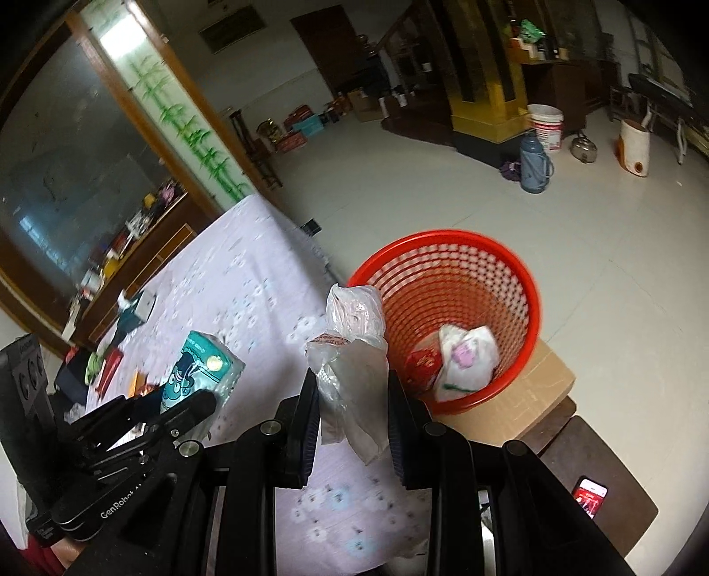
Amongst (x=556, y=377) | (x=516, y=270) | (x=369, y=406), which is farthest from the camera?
(x=556, y=377)

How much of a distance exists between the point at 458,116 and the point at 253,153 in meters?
2.491

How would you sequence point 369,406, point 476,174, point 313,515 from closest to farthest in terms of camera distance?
point 369,406 < point 313,515 < point 476,174

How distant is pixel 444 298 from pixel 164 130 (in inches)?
52.54

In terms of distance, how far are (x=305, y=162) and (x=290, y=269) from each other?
302.1 cm

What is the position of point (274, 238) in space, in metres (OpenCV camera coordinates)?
(-0.148, -0.133, 0.510)

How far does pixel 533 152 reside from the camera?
3.472 ft

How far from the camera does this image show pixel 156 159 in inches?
35.06

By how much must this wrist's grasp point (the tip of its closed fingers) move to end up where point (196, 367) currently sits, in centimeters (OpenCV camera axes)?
(-10.1, 0.4, 2.6)

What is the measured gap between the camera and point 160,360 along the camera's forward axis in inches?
18.06

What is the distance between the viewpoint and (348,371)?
112 mm

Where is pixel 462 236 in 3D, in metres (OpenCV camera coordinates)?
(0.128, -0.078, 0.282)

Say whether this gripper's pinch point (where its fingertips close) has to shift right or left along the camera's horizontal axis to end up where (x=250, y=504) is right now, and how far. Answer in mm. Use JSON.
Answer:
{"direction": "left", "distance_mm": 24}

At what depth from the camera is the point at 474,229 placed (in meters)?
1.313

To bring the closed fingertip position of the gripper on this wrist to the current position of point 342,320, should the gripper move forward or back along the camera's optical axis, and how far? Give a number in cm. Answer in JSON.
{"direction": "forward", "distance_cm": 1.9}

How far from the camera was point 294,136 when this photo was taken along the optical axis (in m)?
3.457

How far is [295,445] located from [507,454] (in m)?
0.065

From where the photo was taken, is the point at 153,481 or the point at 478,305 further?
the point at 478,305

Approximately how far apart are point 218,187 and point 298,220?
97.2 cm

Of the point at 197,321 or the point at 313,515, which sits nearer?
the point at 313,515

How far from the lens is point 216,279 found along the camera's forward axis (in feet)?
1.728

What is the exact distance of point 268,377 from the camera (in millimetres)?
313

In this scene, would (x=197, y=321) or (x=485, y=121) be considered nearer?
(x=197, y=321)

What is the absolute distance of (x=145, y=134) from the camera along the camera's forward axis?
71.6 cm

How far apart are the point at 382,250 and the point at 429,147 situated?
225.9 cm

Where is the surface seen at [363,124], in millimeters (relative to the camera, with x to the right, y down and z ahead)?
(182, -2433, 3063)

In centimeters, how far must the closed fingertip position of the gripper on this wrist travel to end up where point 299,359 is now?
18.8
